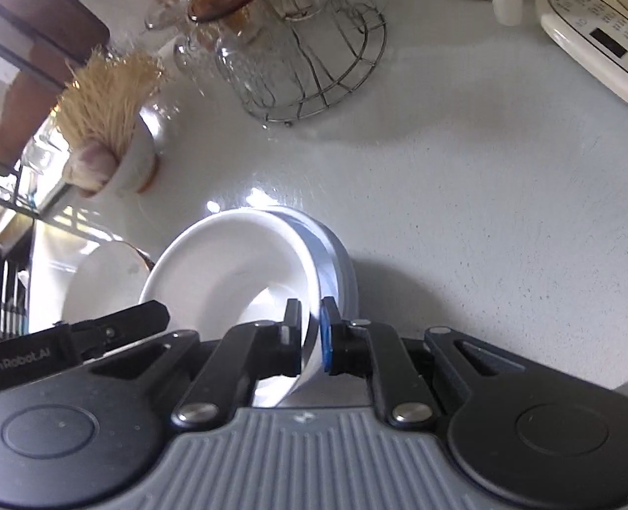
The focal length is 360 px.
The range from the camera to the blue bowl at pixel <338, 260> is 6.3 inches.
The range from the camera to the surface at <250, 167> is 12.9 inches.
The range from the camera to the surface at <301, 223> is 7.0 inches.
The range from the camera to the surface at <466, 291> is 8.7 inches.
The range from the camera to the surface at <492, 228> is 8.7 inches.
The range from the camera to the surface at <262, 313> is 7.8 inches.
